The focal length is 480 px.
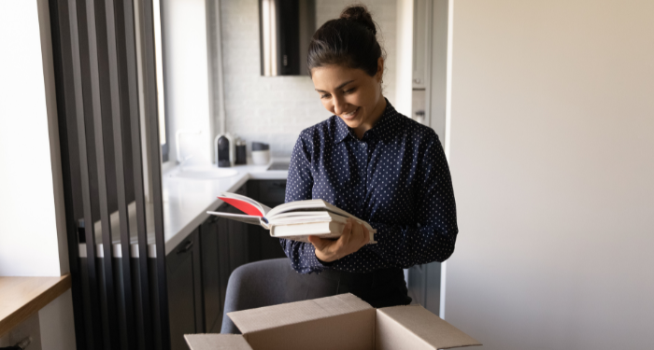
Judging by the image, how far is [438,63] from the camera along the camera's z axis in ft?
7.54

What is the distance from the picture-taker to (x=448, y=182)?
4.04 ft

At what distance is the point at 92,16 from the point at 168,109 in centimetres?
234

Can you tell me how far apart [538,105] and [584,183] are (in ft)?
1.11

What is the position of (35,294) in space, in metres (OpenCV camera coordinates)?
(-0.84, 0.34, 1.38)

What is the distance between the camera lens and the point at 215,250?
100 inches

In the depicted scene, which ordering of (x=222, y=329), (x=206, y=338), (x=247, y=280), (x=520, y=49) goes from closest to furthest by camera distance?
(x=206, y=338) < (x=222, y=329) < (x=247, y=280) < (x=520, y=49)

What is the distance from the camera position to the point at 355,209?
127 cm

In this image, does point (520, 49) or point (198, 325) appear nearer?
point (520, 49)

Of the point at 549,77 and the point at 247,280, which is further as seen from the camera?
the point at 549,77

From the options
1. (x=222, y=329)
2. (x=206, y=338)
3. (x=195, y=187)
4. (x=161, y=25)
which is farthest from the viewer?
(x=161, y=25)

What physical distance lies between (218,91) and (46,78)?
100 inches

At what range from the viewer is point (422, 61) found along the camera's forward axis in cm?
268

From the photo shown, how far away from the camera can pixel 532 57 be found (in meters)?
1.76

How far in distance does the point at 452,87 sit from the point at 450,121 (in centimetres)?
13

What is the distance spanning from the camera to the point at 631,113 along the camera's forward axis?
1.74 metres

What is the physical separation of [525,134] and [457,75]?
341mm

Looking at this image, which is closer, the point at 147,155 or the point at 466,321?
the point at 466,321

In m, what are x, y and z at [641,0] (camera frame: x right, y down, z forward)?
(1.10, -0.61, 1.68)

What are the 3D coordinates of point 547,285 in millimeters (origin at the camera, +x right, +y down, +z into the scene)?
(855, 427, 1860)

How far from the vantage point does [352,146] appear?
1296mm

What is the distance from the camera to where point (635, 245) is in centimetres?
179

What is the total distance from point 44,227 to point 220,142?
2156mm
